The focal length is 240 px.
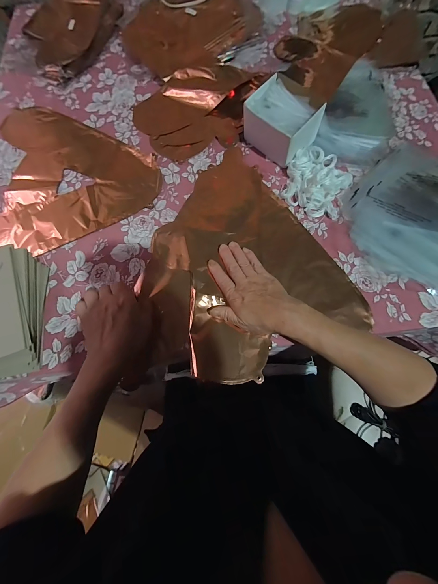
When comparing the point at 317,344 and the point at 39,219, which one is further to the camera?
the point at 39,219

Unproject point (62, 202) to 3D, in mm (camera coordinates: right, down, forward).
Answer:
(-298, -172, 453)

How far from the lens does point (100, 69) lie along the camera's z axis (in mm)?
560

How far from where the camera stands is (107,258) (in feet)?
1.382

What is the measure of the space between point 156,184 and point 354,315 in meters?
0.426

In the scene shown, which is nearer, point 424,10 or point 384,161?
point 384,161

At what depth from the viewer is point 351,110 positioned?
0.495 metres

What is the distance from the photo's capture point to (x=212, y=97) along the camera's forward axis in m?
0.498

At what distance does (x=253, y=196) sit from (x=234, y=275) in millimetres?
166

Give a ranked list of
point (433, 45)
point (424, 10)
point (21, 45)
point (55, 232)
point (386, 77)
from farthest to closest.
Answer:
1. point (433, 45)
2. point (424, 10)
3. point (21, 45)
4. point (386, 77)
5. point (55, 232)

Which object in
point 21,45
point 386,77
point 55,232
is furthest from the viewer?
point 21,45

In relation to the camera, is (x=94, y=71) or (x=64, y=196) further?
(x=94, y=71)

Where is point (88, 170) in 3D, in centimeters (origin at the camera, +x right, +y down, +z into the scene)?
(-26.2, -24.4, 47.5)

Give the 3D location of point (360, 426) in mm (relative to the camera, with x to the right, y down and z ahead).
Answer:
(361, 343, 624)

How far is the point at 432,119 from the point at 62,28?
90.3 cm

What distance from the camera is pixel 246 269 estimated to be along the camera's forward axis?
0.393 meters

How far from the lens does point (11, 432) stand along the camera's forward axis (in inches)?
30.46

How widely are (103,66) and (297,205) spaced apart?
1.924ft

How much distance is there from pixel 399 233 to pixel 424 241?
3.9 centimetres

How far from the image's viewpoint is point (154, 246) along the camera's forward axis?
425 millimetres

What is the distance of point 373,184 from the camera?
44.9 cm

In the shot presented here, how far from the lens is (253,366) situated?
0.362m

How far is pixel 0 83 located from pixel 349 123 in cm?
79.5
